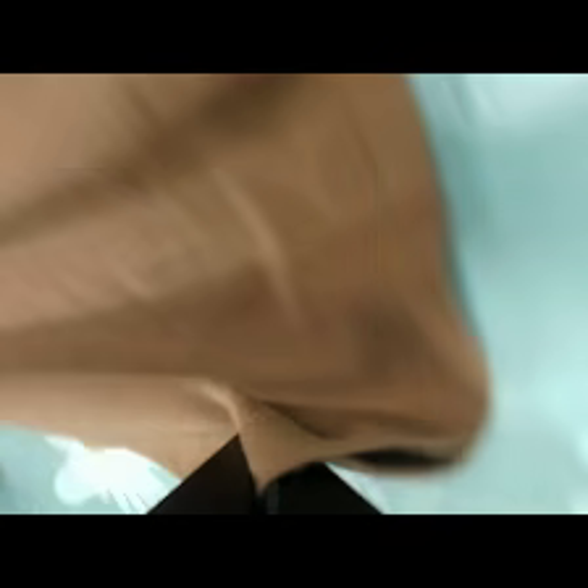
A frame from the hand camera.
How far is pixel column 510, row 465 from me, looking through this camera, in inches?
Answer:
About 7.8in.
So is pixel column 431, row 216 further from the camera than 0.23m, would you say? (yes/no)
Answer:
No
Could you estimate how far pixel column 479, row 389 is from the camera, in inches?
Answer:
Approximately 7.5in.
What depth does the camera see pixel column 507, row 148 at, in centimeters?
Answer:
Depth: 15.0cm.
